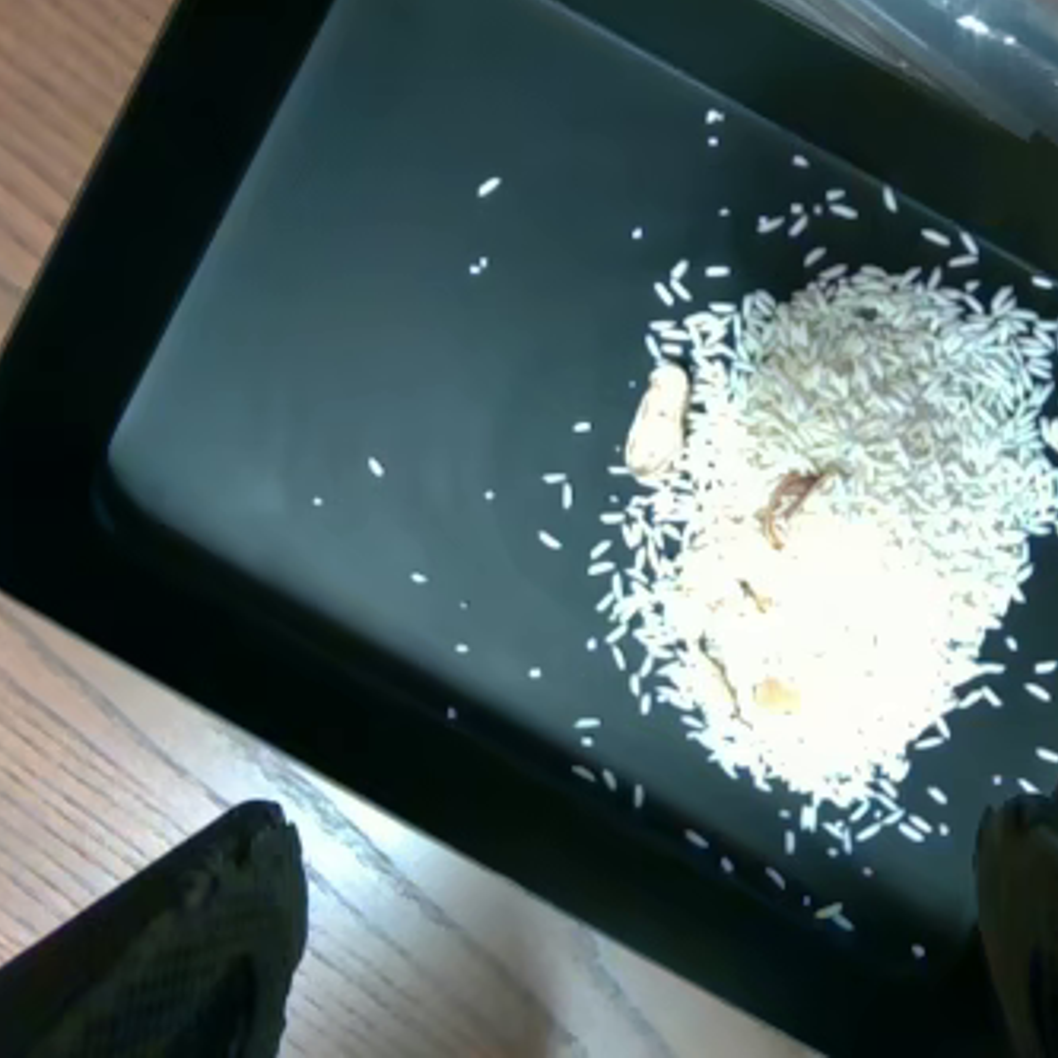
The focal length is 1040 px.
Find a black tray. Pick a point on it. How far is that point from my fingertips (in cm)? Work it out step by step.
Where the fingertips would meet: at (620, 853), depth ≈ 9.5 cm
Black tray: at (351, 354), depth ≈ 25.4 cm
Ahead = object depth - fingertip depth = 25.4 - 9.5 = 15.9 cm
Right of the fingertips ≈ -6.8 cm
Down from the fingertips ≈ -6.7 cm
Total distance = sqrt(ahead^2 + right^2 + down^2) = sqrt(15.9^2 + (-6.8)^2 + (-6.7)^2) = 18.5 cm
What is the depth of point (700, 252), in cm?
24.8
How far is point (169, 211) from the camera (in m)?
0.239
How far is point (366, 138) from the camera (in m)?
0.250
